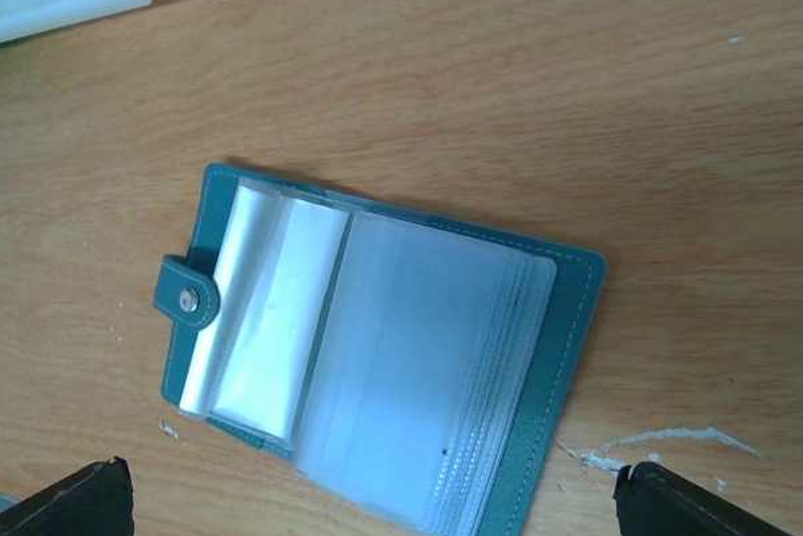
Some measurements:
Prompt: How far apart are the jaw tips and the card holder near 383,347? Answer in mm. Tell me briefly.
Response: The card holder near 383,347 lies roughly 81 mm from the fingertips.

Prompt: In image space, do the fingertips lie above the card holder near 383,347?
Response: No.

